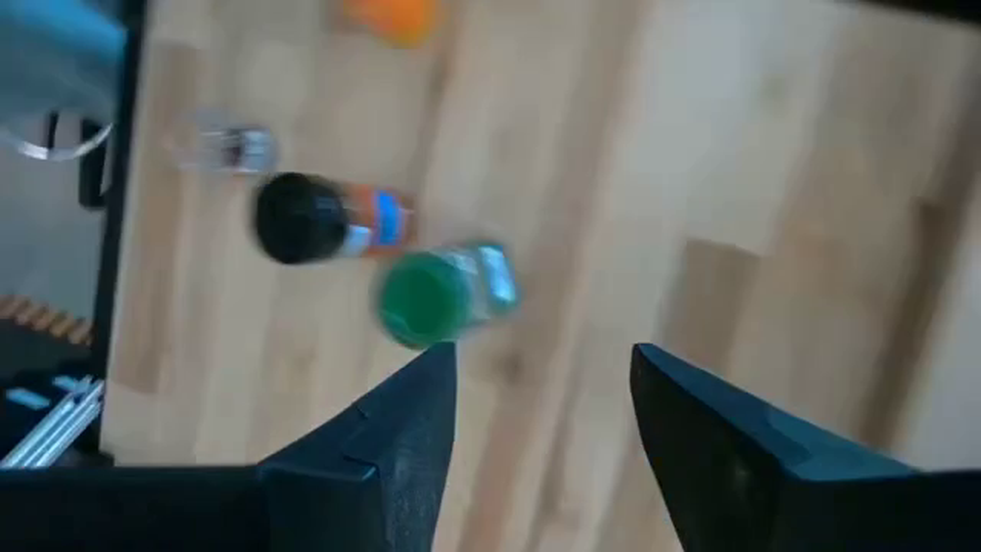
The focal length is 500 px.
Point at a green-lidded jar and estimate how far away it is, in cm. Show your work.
Location: (442, 299)
Edge pixels: (437, 248), (453, 341)
Size in pixels = sqrt((453 - 437)**2 + (341 - 248)**2) = 94 px
Physical size ~ 4.2 cm
Distance = focal length * physical size / size in pixels = 500 * 4.2 / 94 = 22.3 cm
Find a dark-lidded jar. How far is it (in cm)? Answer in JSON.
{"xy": [302, 218], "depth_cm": 23.2}
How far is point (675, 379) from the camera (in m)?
0.084
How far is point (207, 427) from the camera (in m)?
0.389
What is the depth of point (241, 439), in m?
0.379
